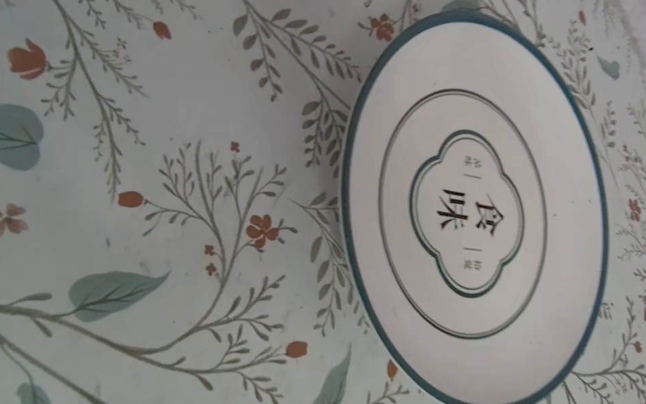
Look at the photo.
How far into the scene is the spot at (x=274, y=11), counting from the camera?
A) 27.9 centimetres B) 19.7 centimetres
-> B) 19.7 centimetres
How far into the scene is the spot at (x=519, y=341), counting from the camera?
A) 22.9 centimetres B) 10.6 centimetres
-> A) 22.9 centimetres
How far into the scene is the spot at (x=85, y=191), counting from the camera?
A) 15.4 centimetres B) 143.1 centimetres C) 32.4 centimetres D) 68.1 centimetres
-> A) 15.4 centimetres
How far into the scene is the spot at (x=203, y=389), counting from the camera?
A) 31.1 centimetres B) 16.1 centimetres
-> B) 16.1 centimetres
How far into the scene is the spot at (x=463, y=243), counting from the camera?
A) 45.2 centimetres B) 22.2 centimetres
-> B) 22.2 centimetres
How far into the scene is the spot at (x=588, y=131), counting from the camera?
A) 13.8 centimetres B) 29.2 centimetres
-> B) 29.2 centimetres
